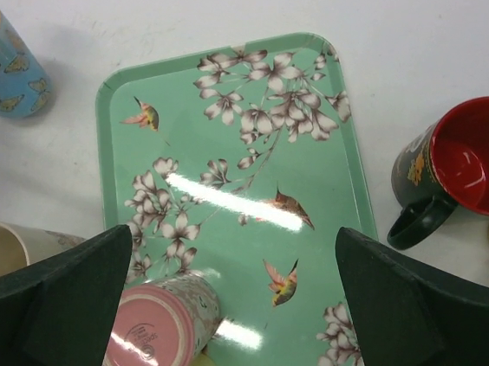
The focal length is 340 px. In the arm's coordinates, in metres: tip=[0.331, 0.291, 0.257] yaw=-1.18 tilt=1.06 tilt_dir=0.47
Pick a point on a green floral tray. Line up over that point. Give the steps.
Green floral tray: at (233, 173)
Spot straight below the gripper: (265, 248)
Error right in the picture ≈ -0.037 m
Error up in the picture ≈ 0.088 m
Picture right, in the arm's axes = (cos(yaw), sin(yaw)) = (cos(-1.18), sin(-1.18)) = (0.381, -0.925)
Picture up, in the arm's axes = (-sin(yaw), cos(yaw)) = (0.925, 0.381)
Move = error right · picture right + error up · picture up = -0.037 · (0.381, -0.925) + 0.088 · (0.925, 0.381) = (0.067, 0.068) m
New position = tip + move = (0.331, 0.291) + (0.067, 0.068) = (0.398, 0.359) m
Distance to move = √(0.067² + 0.068²) = 0.095 m
Already lined up (within 0.02 m)? 0.095 ≥ 0.02, so no
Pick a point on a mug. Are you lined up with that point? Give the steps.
Mug: at (462, 162)
Spot straight below the gripper: (265, 248)
Error right in the picture ≈ 0.216 m
Error up in the picture ≈ 0.092 m
Picture right, in the arm's axes = (cos(yaw), sin(yaw)) = (cos(-1.18), sin(-1.18)) = (0.381, -0.925)
Picture up, in the arm's axes = (-sin(yaw), cos(yaw)) = (0.925, 0.381)
Move = error right · picture right + error up · picture up = 0.216 · (0.381, -0.925) + 0.092 · (0.925, 0.381) = (0.167, -0.165) m
New position = tip + move = (0.331, 0.291) + (0.167, -0.165) = (0.498, 0.126) m
Distance to move = √(0.167² + (-0.165)²) = 0.235 m
Lined up (within 0.02 m)? 0.235 ≥ 0.02, so no
